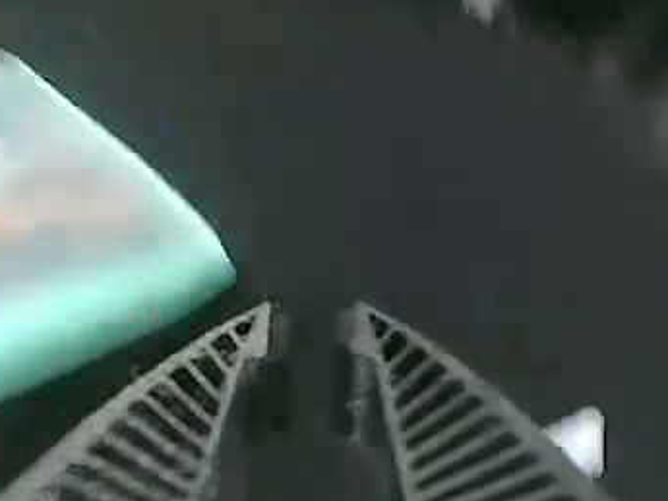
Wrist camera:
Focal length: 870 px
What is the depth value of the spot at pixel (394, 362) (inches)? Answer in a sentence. The spot at pixel (394, 362) lies at roughly 4.7 in from the camera.
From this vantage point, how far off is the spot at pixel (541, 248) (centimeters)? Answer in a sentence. Along the camera's viewing axis, the spot at pixel (541, 248) is 37.2 cm out.
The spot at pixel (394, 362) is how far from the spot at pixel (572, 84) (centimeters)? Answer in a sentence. In the real scene, the spot at pixel (572, 84) and the spot at pixel (394, 362) are separated by 35.3 cm, point to point.
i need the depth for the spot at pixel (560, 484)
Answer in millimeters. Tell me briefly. The spot at pixel (560, 484) sits 92 mm from the camera.
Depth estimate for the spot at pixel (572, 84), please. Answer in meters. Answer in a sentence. Relative to the camera, the spot at pixel (572, 84) sits at a depth of 0.437 m.
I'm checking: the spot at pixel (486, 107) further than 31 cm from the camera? Yes
